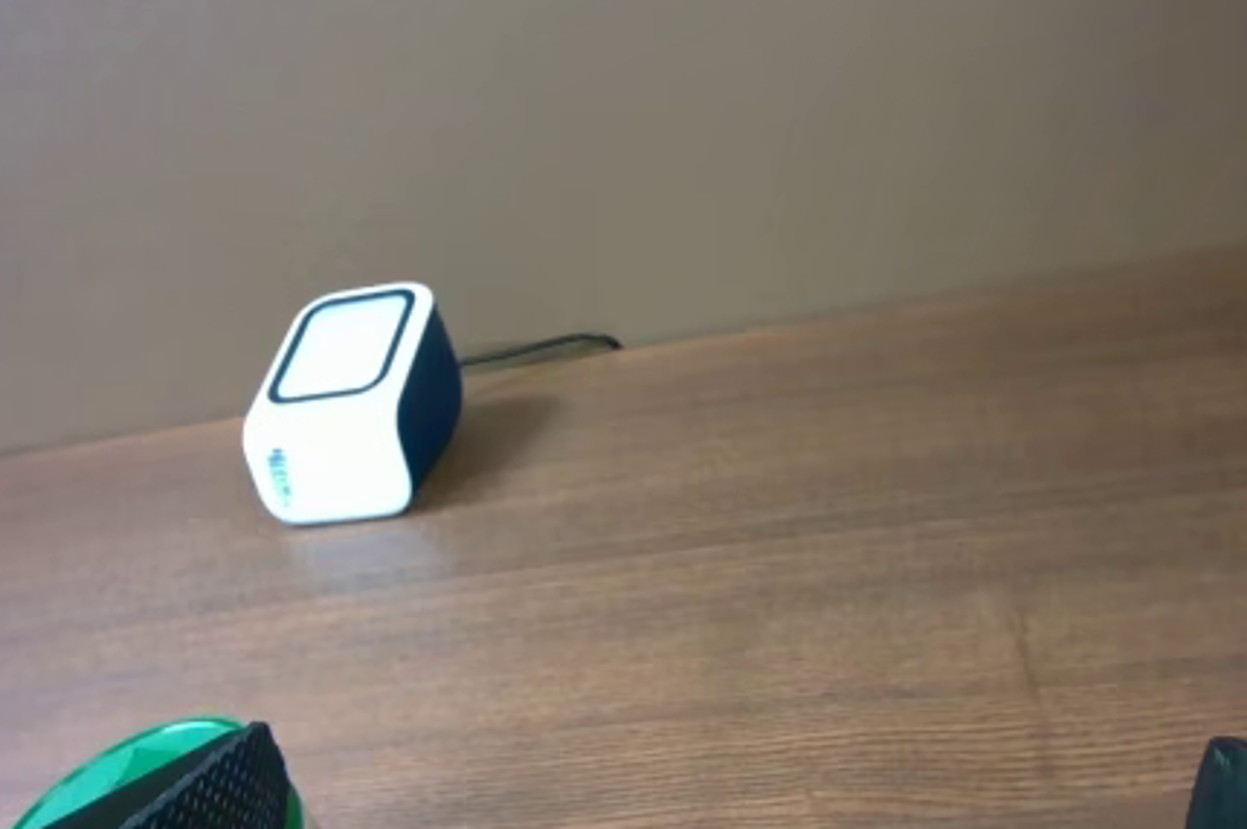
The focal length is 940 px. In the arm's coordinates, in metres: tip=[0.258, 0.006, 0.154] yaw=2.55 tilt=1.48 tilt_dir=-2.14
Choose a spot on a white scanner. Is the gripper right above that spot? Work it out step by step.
White scanner: pixel (355, 401)
Going straight down, the gripper lands: below the picture
Error right in the picture ≈ -0.223 m
Error up in the picture ≈ 0.361 m
Picture right, in the arm's axes = (cos(yaw), sin(yaw)) = (cos(2.55), sin(2.55)) = (-0.830, 0.558)
Picture up, in the arm's axes = (-sin(yaw), cos(yaw)) = (-0.558, -0.830)
Move = error right · picture right + error up · picture up = -0.223 · (-0.830, 0.558) + 0.361 · (-0.558, -0.830) = (-0.016, -0.424) m
Target = tip + move = (0.258, 0.006) + (-0.016, -0.424) = (0.242, -0.418) m
Distance to move = √((-0.016)² + (-0.424)²) = 0.424 m
Lined up (within 0.02 m)? 0.424 ≥ 0.02, so no
